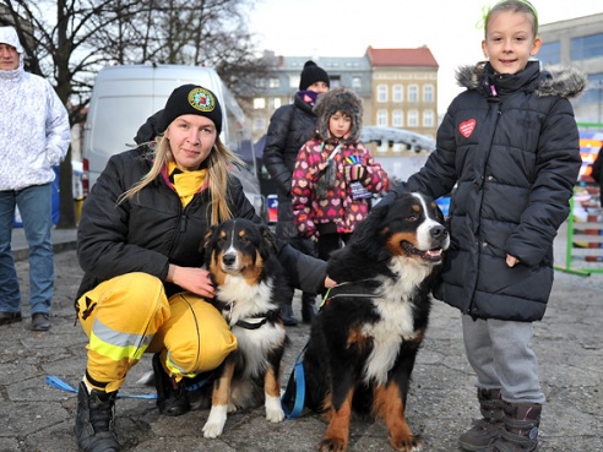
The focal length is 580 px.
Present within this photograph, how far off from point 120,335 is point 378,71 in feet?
235

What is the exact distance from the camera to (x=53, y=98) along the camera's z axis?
5.02 metres

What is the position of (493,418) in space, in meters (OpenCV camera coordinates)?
(0.88, 0.88, 2.66)

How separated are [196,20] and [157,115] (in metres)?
17.8

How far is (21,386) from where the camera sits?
3.39 metres

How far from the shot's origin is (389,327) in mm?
2643

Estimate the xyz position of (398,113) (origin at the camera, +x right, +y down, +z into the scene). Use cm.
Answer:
(1181, -1367, 7068)

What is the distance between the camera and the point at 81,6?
1337cm

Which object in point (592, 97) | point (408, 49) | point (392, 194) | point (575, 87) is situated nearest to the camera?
point (575, 87)

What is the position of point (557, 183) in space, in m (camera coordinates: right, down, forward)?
(1.03, -0.17, 2.35)

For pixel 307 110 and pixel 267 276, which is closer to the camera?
pixel 267 276

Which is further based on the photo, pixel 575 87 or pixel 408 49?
pixel 408 49

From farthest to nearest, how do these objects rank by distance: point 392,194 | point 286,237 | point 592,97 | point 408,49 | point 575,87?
point 408,49, point 592,97, point 286,237, point 392,194, point 575,87

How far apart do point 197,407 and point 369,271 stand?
122cm

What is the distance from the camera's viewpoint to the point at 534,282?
2425 millimetres

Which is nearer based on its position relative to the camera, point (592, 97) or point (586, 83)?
point (586, 83)

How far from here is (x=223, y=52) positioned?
21.8 m

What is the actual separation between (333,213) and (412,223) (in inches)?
76.6

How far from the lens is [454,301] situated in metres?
2.67

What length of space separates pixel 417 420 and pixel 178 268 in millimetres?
1440

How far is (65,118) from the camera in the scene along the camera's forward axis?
16.8ft

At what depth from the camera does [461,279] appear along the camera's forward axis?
2.62 m

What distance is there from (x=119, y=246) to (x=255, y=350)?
2.79 ft
